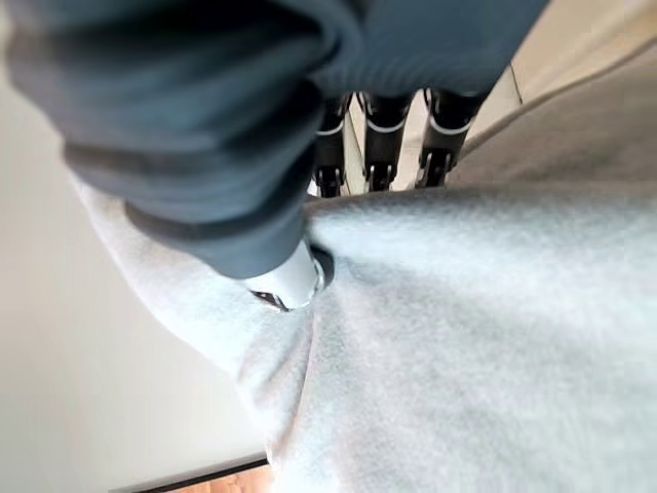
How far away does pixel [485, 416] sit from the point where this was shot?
approximately 104 millimetres
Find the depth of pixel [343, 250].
approximately 114 millimetres
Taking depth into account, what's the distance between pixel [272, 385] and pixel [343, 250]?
approximately 67 millimetres
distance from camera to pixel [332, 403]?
approximately 122 millimetres
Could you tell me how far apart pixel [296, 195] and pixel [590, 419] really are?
approximately 102 millimetres
